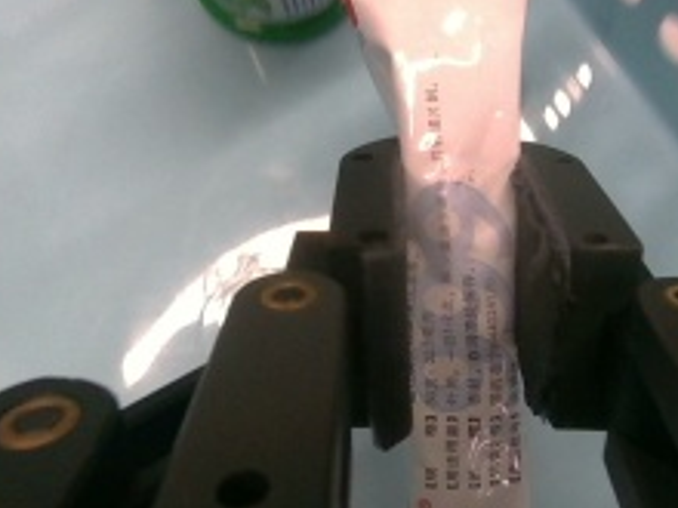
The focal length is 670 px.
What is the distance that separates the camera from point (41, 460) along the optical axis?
0.06 metres

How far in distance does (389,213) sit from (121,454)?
44mm

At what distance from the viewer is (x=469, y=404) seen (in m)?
0.09

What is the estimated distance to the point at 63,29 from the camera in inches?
6.26

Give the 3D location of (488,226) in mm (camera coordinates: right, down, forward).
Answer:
(22, -4, 94)

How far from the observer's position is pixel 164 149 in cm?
15.1

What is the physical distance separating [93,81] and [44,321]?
54 mm

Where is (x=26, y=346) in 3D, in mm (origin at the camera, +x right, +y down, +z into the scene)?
(-65, 20, 148)

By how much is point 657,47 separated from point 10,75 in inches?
5.49

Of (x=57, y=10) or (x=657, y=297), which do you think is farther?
(x=57, y=10)

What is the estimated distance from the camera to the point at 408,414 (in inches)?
3.53

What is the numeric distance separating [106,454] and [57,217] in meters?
0.10

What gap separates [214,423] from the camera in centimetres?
6.2

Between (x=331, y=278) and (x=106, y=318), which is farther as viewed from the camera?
(x=106, y=318)

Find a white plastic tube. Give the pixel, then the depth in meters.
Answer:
(466,124), 0.095 meters

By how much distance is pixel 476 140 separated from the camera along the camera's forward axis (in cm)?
9.5

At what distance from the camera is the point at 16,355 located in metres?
0.15
